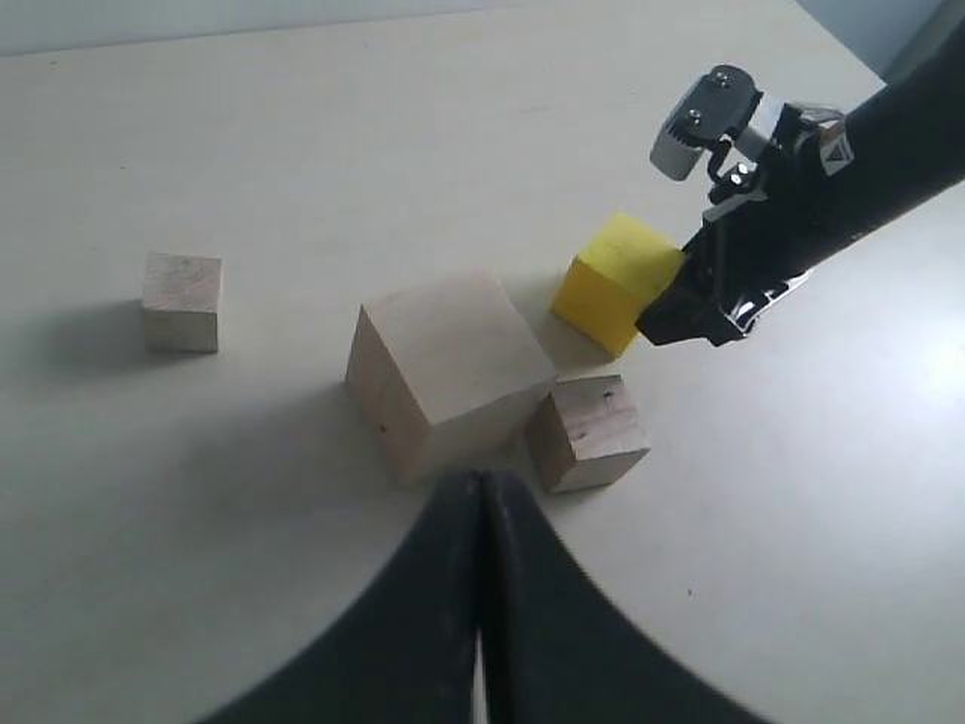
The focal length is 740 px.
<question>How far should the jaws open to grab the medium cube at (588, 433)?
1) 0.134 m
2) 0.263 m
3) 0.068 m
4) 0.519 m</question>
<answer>3</answer>
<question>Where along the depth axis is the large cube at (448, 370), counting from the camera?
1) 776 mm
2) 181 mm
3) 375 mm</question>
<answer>3</answer>
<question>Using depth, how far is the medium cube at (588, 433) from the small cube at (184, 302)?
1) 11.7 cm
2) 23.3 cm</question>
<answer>2</answer>
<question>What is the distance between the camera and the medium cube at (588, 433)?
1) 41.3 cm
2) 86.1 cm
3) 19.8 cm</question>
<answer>1</answer>
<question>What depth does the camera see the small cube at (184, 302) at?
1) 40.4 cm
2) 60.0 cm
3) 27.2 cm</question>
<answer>1</answer>
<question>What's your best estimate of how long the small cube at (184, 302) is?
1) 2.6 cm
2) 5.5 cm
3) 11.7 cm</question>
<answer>2</answer>
